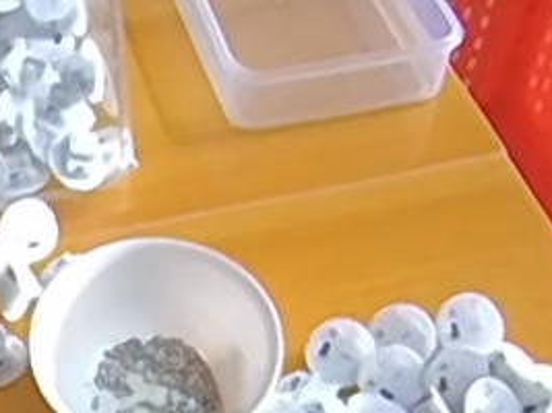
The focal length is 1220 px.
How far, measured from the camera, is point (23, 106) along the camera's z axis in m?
0.630

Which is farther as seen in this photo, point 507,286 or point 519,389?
point 507,286

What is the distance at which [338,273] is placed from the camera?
69.4cm

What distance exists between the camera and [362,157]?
2.589 feet

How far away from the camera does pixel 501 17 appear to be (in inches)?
51.10

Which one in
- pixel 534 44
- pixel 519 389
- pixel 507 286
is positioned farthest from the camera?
pixel 534 44

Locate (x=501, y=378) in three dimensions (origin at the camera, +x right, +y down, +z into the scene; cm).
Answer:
(10.7, 8.3, 60.4)

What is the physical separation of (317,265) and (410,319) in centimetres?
8.9

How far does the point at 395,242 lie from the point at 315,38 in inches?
6.44

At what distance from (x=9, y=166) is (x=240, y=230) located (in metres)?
0.139

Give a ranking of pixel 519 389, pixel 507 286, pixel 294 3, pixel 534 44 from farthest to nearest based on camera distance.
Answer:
pixel 534 44 → pixel 294 3 → pixel 507 286 → pixel 519 389

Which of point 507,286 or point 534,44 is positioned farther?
point 534,44

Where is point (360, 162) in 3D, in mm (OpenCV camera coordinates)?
(53, -28, 789)

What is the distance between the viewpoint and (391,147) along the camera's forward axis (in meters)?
0.784

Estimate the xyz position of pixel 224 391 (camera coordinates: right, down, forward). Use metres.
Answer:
(-0.025, 0.089, 0.591)

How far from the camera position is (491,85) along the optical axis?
4.459ft

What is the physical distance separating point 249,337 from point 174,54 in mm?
256

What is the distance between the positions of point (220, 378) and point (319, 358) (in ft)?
0.165

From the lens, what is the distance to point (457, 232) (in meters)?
0.686

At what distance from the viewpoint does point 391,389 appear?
0.600 meters

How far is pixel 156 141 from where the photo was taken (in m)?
0.716

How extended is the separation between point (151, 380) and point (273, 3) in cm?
29.1
